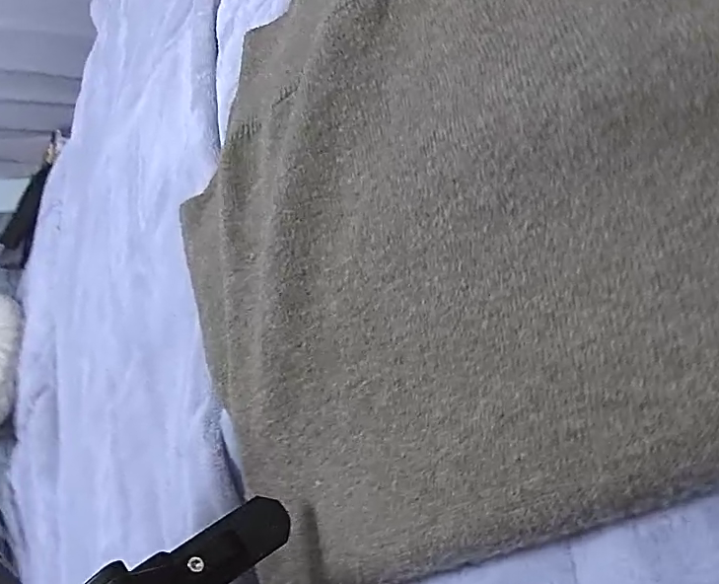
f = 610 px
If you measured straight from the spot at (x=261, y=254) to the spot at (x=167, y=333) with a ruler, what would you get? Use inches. ~6.8 inches
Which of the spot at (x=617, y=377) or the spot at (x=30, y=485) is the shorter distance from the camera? the spot at (x=617, y=377)
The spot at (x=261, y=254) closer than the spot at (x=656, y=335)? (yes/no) no
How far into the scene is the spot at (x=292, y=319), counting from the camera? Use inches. ~8.6 inches
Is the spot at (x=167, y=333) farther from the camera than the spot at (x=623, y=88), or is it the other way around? the spot at (x=167, y=333)
